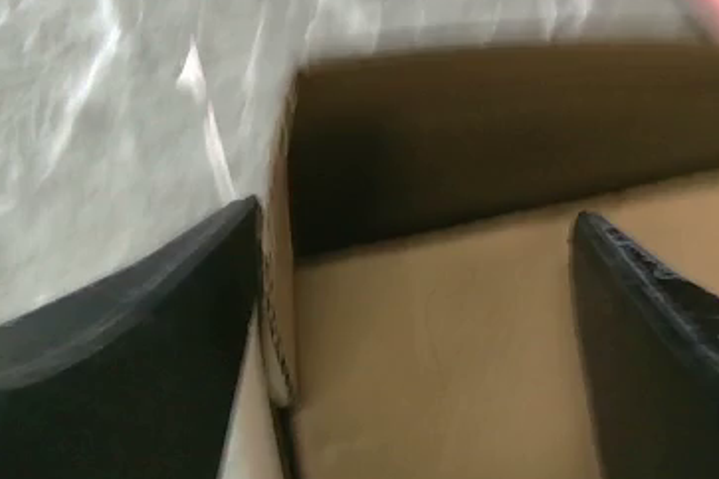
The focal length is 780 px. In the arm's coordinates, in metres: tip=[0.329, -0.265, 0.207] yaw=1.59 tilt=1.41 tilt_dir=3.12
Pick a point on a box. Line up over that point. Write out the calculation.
Box: at (418, 434)
Going straight down, the gripper lands at: (397, 259)
Offset right in the picture ~ 0.006 m
Offset up in the picture ~ -0.034 m
Picture right, in the arm's axes = (cos(yaw), sin(yaw)) = (cos(1.59), sin(1.59)) = (-0.019, 1.000)
Picture up, in the arm's axes = (-sin(yaw), cos(yaw)) = (-1.000, -0.019)
Move = offset right * picture right + offset up * picture up = 0.006 * (-0.019, 1.000) + (-0.034) * (-1.000, -0.019) = (0.034, 0.007) m
New position = tip + move = (0.329, -0.265) + (0.034, 0.007) = (0.363, -0.258) m
Distance to move = sqrt(0.034**2 + 0.007**2) = 0.035 m
Lined up before moving (within 0.02 m)? 0.035 >= 0.02, so no
